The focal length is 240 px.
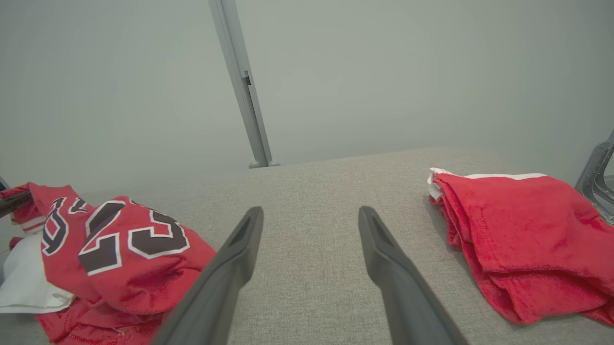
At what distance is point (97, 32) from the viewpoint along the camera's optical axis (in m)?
0.577

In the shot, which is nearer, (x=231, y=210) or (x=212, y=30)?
(x=231, y=210)

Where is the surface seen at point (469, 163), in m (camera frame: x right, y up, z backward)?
(0.258, 0.045, -0.371)

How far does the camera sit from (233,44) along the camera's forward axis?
0.588m

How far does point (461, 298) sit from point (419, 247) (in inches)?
2.28

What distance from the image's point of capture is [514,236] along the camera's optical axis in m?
0.191

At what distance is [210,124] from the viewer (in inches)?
27.87

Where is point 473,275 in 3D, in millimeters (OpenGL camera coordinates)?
(140, -71, -197)

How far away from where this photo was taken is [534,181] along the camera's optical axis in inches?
9.78

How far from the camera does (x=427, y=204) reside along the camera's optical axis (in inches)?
11.30

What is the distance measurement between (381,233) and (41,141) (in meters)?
1.140

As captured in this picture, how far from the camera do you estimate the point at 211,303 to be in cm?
6.3

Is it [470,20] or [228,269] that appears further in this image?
[470,20]

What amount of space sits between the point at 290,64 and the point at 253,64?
96 mm

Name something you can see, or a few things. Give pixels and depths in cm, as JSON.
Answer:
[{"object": "garment", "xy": [115, 248], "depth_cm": 16.6}]

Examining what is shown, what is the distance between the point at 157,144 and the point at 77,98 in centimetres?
24.7

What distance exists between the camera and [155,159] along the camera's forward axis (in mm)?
778

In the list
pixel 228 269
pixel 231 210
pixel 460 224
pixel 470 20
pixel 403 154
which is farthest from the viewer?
pixel 470 20
